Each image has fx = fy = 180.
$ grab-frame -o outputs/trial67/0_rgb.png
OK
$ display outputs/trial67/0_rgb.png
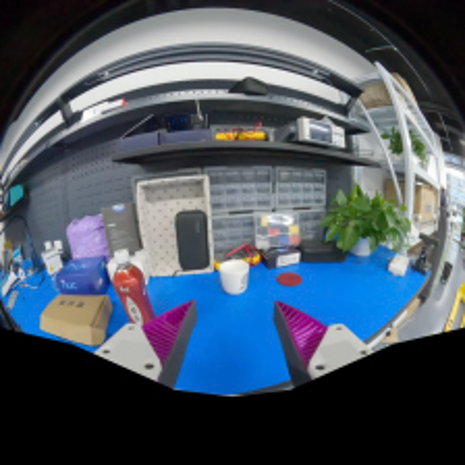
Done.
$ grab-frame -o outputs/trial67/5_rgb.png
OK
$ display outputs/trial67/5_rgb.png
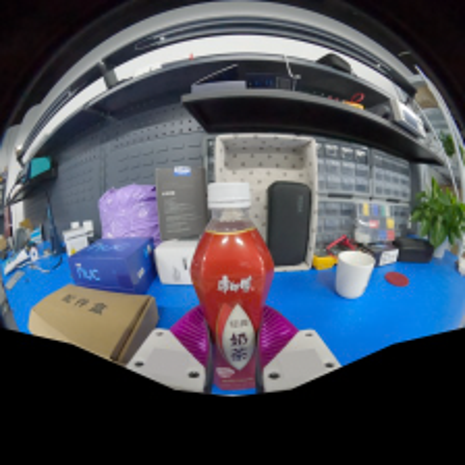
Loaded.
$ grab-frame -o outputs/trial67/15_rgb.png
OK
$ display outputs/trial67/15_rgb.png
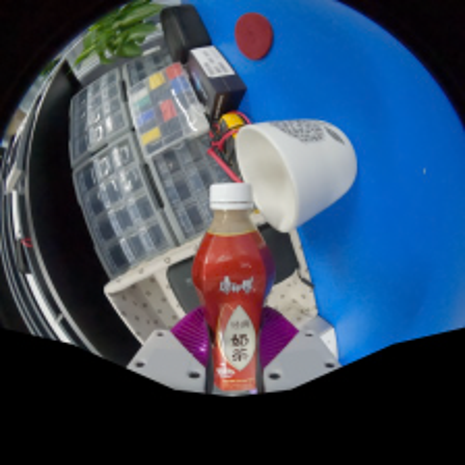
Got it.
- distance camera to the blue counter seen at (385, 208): 0.11 m
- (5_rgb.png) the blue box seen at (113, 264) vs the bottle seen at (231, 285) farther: the blue box
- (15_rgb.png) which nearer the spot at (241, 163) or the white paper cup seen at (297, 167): the white paper cup seen at (297, 167)
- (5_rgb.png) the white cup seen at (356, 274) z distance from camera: 0.28 m
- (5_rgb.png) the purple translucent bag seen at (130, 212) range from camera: 0.46 m
